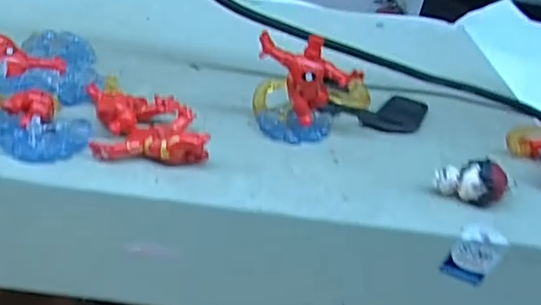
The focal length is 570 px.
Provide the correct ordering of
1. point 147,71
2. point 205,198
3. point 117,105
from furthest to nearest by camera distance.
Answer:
point 147,71
point 117,105
point 205,198

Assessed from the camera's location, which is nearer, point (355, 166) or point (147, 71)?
point (355, 166)

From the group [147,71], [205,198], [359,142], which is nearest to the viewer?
[205,198]

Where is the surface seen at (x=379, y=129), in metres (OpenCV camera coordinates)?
(0.057, -0.012, 0.300)

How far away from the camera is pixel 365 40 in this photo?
1.415 ft

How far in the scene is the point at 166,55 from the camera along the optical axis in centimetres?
35.8

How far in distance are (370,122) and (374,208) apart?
77 millimetres

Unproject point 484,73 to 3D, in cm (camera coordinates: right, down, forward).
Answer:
(15.3, -5.7, 40.9)

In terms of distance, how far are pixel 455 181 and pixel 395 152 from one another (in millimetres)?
47

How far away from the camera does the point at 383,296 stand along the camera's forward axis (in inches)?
9.59

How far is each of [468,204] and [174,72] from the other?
18.1cm

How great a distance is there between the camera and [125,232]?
0.765ft

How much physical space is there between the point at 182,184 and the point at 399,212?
9.0 cm

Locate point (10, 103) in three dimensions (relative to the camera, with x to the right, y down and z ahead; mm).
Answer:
(-114, -21, 250)

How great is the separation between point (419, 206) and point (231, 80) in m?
0.14

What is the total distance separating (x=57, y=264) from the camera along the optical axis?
0.24 meters

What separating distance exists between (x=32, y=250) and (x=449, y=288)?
175 mm

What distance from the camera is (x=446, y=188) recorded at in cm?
24.2

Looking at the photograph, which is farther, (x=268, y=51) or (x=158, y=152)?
(x=268, y=51)

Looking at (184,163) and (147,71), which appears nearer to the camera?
(184,163)

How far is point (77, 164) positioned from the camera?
0.23 metres

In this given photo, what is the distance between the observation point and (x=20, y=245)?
0.24 m

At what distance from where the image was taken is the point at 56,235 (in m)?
0.24
